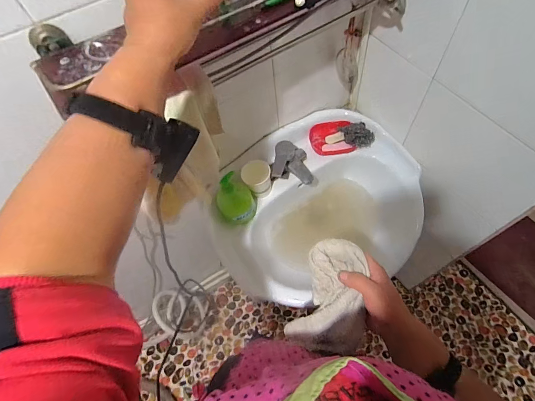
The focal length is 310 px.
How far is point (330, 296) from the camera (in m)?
0.425
